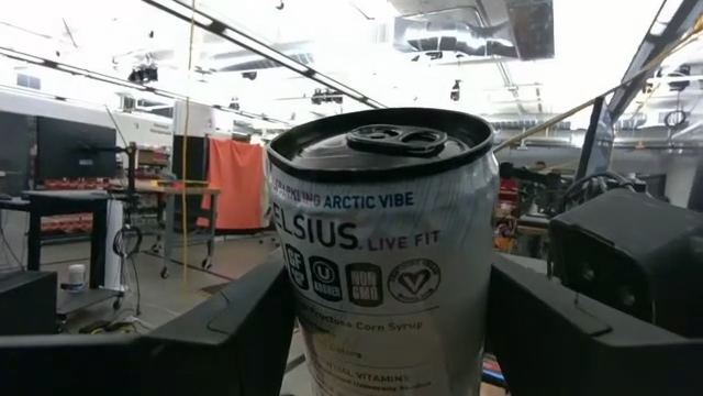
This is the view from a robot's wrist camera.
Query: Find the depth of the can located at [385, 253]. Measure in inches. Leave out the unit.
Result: 2.7
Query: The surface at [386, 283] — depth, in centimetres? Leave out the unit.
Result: 7.1
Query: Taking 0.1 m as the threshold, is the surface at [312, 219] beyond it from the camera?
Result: No.
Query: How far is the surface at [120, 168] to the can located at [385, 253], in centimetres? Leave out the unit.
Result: 356.0
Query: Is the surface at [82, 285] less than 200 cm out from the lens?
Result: No.
